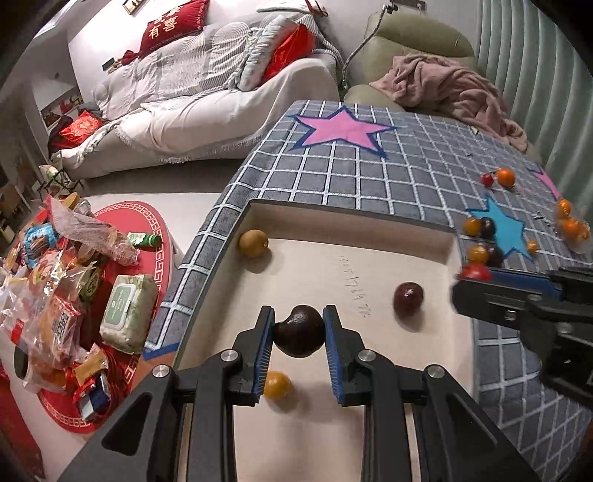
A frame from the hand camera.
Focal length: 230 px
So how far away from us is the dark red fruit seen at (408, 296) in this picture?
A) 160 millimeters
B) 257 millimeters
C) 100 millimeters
A)
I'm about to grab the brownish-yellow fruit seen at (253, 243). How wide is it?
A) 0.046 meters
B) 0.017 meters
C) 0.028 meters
C)
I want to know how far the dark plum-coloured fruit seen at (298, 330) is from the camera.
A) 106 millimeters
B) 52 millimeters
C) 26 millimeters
A)
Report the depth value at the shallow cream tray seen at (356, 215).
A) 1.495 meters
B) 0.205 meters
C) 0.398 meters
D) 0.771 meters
B)
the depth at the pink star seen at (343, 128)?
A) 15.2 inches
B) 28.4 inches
A)
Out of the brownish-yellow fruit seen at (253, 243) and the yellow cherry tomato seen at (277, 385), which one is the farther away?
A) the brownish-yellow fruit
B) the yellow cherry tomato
A)
